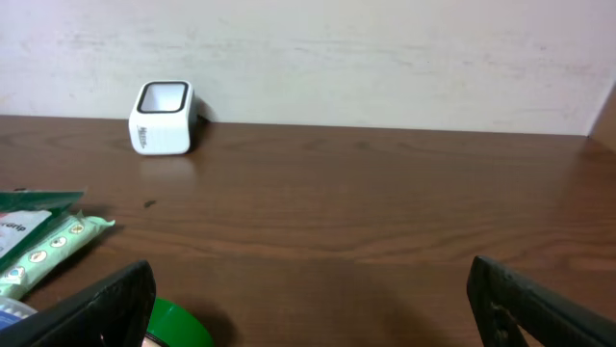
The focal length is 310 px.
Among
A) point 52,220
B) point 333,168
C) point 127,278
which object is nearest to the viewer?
point 127,278

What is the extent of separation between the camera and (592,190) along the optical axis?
1.469ft

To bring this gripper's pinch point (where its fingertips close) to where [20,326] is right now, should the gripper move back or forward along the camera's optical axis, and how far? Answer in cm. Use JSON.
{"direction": "back", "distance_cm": 3.5}

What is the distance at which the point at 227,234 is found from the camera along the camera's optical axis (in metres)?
0.348

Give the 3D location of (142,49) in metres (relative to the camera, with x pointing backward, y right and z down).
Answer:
(-0.544, -0.285, -0.215)

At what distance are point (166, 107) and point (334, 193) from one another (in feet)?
0.973

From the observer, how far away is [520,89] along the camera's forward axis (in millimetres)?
565

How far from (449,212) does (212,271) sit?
0.290 m

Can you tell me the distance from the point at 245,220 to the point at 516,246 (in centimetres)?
30.8

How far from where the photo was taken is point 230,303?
0.900 feet

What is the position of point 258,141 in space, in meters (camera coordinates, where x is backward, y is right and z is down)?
(-0.547, -0.082, -0.054)

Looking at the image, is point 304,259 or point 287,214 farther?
point 287,214

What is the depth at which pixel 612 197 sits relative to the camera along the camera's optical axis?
435 millimetres

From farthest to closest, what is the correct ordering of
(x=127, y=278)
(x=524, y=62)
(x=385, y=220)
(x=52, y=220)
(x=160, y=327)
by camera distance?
(x=524, y=62)
(x=385, y=220)
(x=52, y=220)
(x=160, y=327)
(x=127, y=278)

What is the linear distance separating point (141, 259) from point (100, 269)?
0.119ft

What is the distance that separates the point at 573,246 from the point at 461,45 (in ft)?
1.151

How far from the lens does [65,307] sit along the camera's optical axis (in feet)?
0.216

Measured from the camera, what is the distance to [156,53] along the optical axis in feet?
1.796

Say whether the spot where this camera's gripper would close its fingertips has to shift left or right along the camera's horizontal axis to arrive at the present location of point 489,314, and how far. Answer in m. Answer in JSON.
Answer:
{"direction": "right", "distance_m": 0.050}

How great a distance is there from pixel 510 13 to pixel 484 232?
0.377 m

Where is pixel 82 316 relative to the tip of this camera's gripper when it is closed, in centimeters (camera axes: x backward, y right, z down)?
(2.8, -4.8, -0.4)

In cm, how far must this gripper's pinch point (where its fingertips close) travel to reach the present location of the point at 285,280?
21.4

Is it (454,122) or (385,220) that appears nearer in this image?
(385,220)

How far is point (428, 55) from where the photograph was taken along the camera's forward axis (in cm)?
53.9

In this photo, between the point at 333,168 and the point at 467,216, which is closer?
the point at 467,216

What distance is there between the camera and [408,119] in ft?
1.969

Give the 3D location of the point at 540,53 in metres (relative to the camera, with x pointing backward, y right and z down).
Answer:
(-0.532, 0.405, -0.204)
